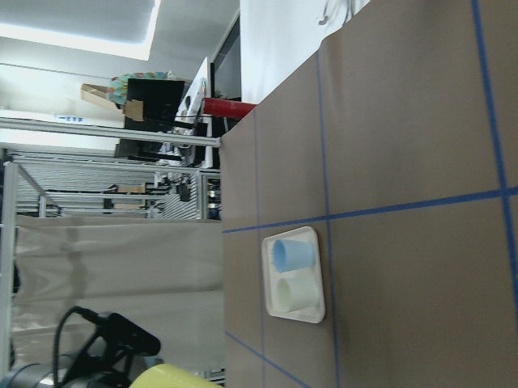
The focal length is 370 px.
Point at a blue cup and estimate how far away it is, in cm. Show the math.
Position in the image: (294, 255)
Edge pixels: (273, 255), (314, 255)
Size in pixels = 314 - 273 = 41 px
Actual size ≈ 9.9 cm
Depth = focal length × actual size / size in pixels = 370 × 9.9 / 41 = 89.3 cm
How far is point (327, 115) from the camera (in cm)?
83.8
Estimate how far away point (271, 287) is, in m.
1.082
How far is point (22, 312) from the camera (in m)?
1.742
